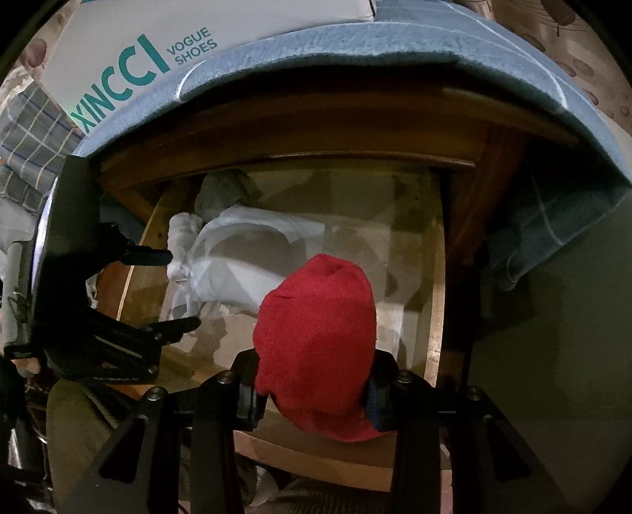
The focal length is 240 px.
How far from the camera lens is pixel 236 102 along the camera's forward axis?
0.273 ft

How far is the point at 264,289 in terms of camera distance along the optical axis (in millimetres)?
216

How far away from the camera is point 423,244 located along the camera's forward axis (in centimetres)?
24.5

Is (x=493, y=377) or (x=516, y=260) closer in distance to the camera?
(x=516, y=260)

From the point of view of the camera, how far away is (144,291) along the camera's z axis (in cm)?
28.0

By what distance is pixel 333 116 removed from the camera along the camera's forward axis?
11.3cm

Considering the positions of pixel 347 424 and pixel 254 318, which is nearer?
pixel 347 424

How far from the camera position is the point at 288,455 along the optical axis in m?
0.099

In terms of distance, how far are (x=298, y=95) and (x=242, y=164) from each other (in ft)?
0.346

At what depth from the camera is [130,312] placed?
25.6 cm

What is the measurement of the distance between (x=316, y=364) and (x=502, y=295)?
0.948ft

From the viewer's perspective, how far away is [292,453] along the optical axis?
99 mm

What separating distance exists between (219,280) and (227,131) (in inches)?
5.37

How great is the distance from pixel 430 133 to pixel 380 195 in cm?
18.3

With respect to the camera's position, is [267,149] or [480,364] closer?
[267,149]

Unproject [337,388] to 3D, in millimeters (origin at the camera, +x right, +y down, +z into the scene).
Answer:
(8, 43, 81)

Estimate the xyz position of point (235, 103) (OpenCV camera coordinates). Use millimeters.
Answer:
(-34, -71, 84)

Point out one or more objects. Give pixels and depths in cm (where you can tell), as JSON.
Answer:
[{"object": "bundled red underwear", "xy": [316, 336], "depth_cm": 8.3}, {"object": "green wall", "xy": [552, 356]}, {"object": "white shoe box", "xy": [130, 51]}, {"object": "wooden drawer", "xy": [433, 299], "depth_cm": 16.7}, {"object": "blue-grey cloth", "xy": [354, 51]}, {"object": "grey garment", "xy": [225, 190], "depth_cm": 31.3}]
